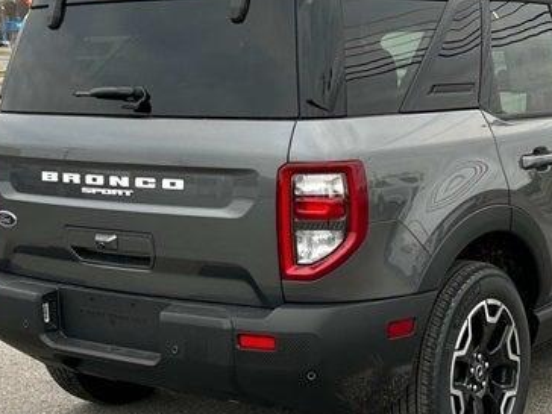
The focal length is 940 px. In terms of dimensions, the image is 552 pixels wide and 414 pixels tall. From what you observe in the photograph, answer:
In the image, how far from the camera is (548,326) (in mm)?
3848

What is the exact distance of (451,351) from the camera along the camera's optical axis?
3253mm

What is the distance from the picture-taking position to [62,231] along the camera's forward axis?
11.3 feet

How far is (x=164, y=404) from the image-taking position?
4.44 metres

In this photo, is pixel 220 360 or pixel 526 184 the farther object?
pixel 526 184

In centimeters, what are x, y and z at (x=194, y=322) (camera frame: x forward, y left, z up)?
(307, 26, -38)

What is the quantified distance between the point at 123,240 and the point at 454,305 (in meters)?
1.17

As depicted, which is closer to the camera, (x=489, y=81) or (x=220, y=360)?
(x=220, y=360)

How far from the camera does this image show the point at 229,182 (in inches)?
119

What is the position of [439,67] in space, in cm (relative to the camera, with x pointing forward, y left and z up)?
(341, -60, 51)

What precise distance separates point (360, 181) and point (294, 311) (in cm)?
46

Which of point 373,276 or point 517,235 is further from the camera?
point 517,235

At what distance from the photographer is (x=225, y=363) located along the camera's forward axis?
9.91 feet

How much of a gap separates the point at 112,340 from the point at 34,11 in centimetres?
138

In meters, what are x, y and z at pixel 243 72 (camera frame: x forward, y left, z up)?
(3.12, 0.11, 0.45)

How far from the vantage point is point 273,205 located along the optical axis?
2.94 metres

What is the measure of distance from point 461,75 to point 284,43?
0.80m

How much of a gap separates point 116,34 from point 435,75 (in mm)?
1171

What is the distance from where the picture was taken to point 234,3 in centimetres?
314

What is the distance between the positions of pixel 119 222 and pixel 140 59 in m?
0.59

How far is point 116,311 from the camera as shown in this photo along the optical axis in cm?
331
